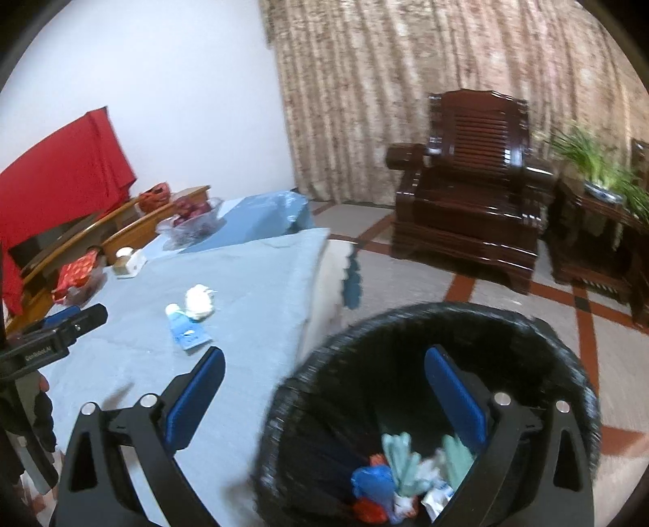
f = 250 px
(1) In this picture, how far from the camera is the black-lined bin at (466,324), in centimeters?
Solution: roughly 26.2 centimeters
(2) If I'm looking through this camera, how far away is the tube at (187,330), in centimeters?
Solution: roughly 35.7 centimeters
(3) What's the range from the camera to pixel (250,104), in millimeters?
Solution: roughly 1894 millimeters
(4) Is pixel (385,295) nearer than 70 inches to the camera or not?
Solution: yes
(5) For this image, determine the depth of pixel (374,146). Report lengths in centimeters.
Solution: roughly 192.4 centimeters
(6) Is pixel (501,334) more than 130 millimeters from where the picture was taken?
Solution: yes
